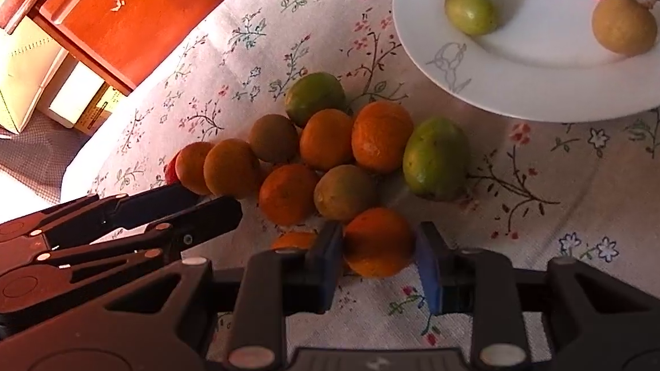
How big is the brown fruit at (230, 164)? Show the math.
True size: about 3.2 cm
Edges: (224, 140), (239, 199)
Size in the image = sqrt((239 - 224)^2 + (199 - 140)^2) = 61 px
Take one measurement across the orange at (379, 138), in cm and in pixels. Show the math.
True size: about 3.2 cm
Edges: (369, 170), (391, 102)
Size in the image = sqrt((391 - 369)^2 + (170 - 102)^2) = 71 px
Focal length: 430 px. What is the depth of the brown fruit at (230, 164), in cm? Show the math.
Depth = focal length * true size / size in the image = 430 * 3.2 / 61 = 22.6 cm
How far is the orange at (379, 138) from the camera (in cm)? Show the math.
Depth = focal length * true size / size in the image = 430 * 3.2 / 71 = 19.4 cm
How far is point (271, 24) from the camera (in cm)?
31.7
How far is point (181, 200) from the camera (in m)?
0.233
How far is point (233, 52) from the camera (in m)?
0.320
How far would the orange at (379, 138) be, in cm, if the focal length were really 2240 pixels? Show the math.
Depth = focal length * true size / size in the image = 2240 * 3.2 / 71 = 101.0 cm
